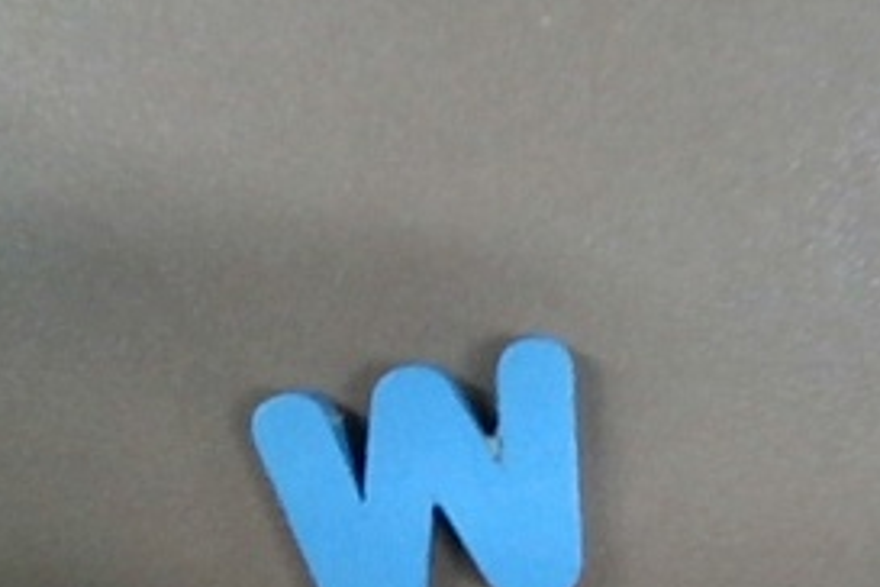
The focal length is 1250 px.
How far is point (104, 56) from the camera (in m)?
0.152
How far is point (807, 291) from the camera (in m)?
0.154
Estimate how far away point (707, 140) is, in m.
0.153
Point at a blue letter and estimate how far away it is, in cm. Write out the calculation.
Position in the image: (507, 488)
Endpoints: (290, 528), (580, 464)
Apparent span = √((580 - 290)² + (528 - 464)²) = 297 px
Actual span ≈ 3.5 cm
Depth = focal length · actual span / apparent span = 1250 · 3.5 / 297 = 14.7 cm
